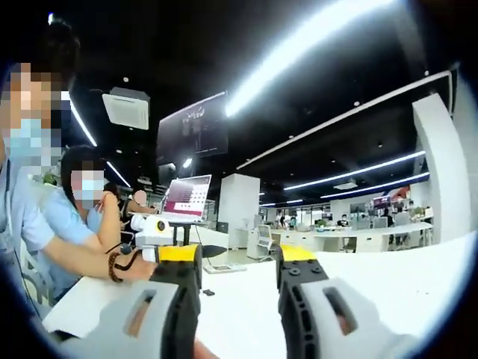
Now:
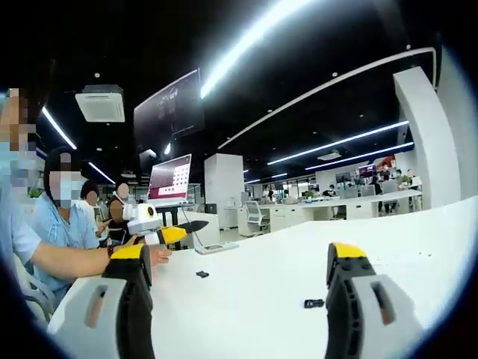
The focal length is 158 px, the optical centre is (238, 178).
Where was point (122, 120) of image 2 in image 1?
[146, 127]
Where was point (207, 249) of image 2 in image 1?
[215, 269]
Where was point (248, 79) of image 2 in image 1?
[272, 103]
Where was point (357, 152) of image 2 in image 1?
[373, 182]
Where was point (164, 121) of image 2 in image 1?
[188, 138]
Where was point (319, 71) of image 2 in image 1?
[341, 99]
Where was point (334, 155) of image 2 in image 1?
[351, 185]
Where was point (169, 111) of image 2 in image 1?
[194, 130]
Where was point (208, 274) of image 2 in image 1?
[213, 293]
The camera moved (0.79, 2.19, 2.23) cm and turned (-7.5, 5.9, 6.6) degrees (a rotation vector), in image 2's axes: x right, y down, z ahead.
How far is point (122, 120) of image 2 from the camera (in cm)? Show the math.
In image 1: (146, 127)
Lens distortion: too large to triangulate
Depth by eye ≈ 226.7 cm
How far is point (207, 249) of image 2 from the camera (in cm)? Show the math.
In image 1: (215, 269)
Lens distortion: too large to triangulate
Depth by eye ≈ 51.6 cm
